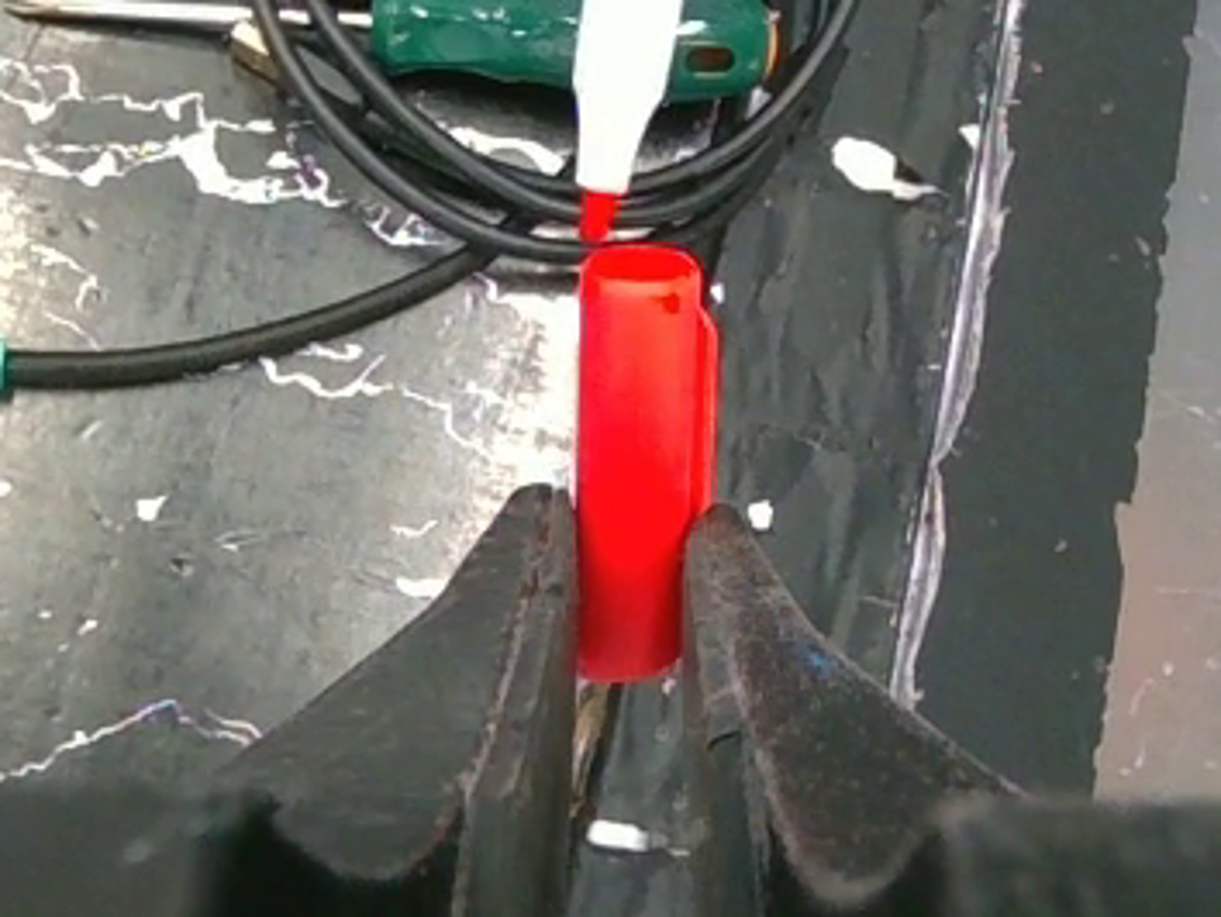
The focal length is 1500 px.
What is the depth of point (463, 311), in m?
0.33
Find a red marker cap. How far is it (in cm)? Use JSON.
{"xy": [646, 432], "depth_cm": 13.6}
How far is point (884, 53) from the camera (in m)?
0.37
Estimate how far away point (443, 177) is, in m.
0.33
